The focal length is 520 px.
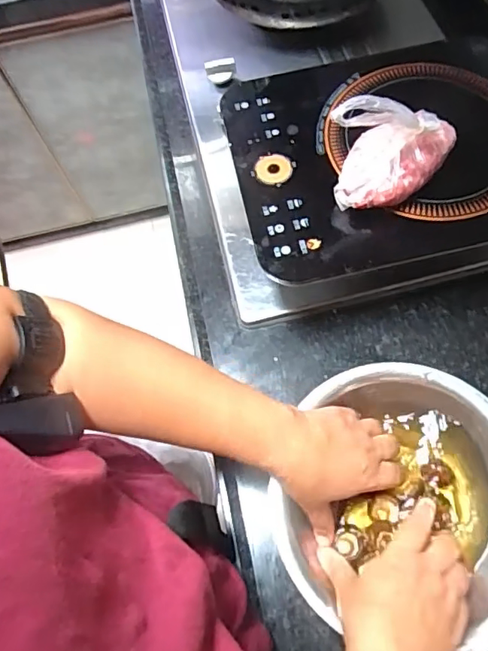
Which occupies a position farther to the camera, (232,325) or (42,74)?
(42,74)

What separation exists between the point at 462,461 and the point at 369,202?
265 mm

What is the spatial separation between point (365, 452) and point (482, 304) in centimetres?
25.5

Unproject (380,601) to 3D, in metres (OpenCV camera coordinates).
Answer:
(0.097, 0.193, 0.391)

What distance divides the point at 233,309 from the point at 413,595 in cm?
33.3

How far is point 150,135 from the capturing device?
49.28 inches

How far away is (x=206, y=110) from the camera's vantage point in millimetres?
1527

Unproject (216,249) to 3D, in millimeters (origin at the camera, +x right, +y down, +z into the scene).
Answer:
(-34, -101, 655)

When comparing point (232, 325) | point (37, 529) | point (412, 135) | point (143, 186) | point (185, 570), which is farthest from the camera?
point (143, 186)

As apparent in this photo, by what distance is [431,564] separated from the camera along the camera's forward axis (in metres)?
0.43

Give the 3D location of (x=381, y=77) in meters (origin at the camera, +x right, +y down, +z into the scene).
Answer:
(0.167, -0.303, 0.592)

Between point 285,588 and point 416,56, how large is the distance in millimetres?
610

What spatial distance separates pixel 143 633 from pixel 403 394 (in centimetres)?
31.2

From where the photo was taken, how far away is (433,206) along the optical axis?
0.51 meters

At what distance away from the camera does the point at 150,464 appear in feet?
1.67

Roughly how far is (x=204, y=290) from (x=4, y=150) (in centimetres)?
90.9

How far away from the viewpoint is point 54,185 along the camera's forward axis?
138.5cm

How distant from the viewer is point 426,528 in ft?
1.49

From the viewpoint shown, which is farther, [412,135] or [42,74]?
[42,74]

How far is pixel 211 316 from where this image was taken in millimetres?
610

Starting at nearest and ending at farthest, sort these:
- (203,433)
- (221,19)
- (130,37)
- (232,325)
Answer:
(203,433), (232,325), (130,37), (221,19)

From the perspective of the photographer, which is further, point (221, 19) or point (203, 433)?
point (221, 19)

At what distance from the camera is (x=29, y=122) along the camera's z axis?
1194 millimetres
